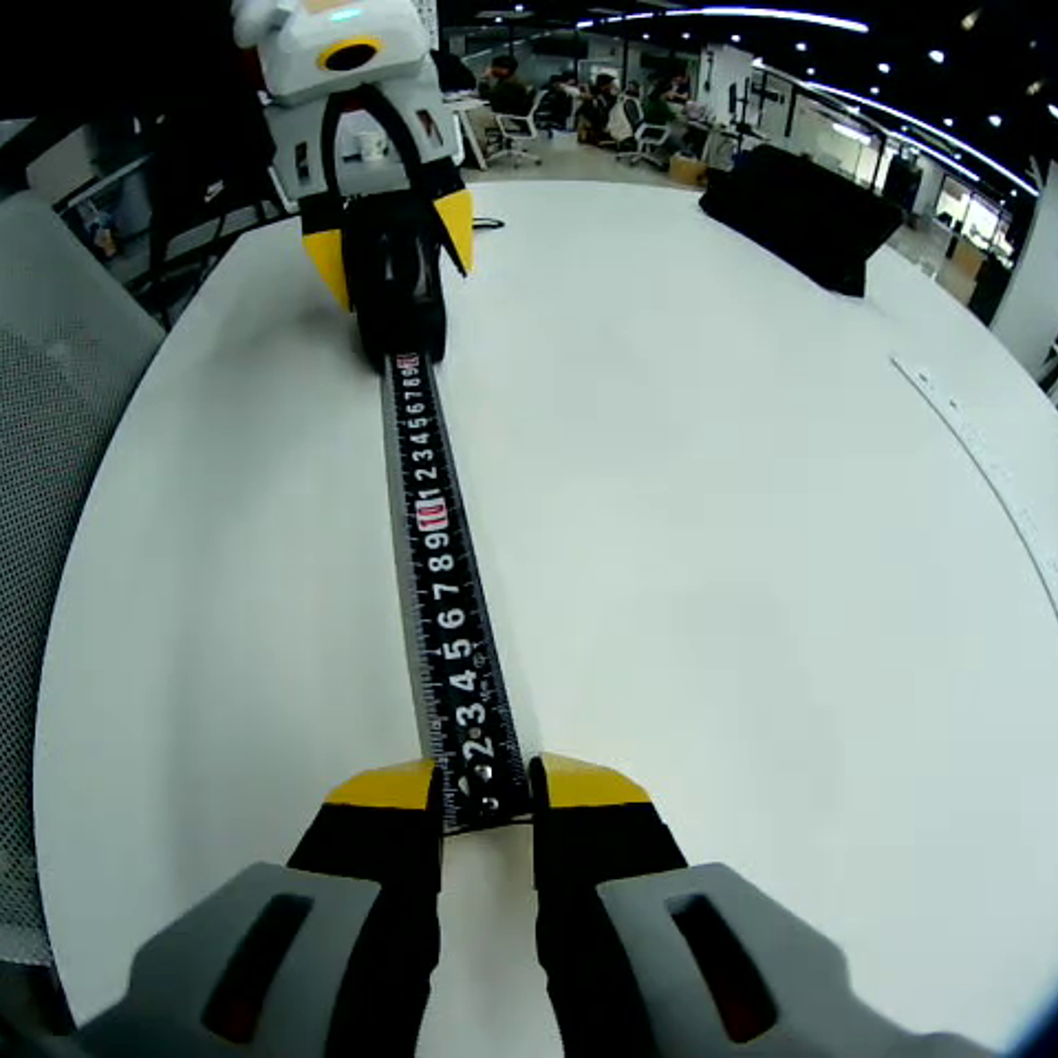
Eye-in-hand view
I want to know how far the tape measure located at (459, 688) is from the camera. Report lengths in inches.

5 inches

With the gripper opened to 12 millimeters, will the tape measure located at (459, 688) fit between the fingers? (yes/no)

no

